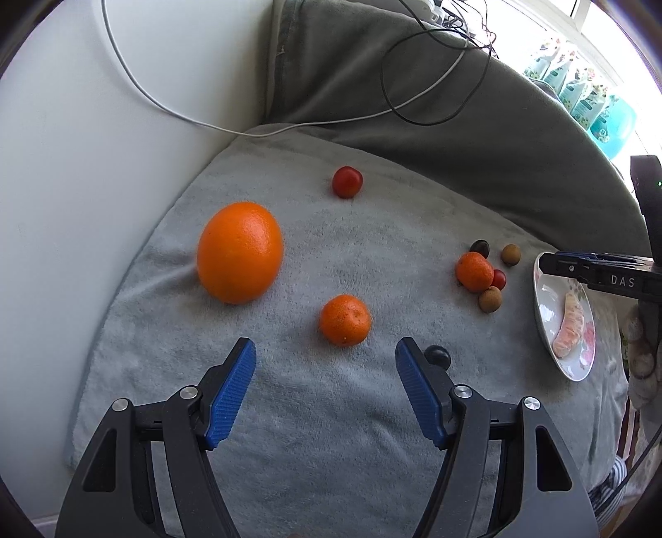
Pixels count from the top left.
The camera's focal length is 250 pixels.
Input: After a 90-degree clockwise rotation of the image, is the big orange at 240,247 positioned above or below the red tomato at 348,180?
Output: Above
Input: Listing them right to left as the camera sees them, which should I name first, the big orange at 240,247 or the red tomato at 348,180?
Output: The red tomato
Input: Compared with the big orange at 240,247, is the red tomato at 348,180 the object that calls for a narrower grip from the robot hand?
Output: Yes
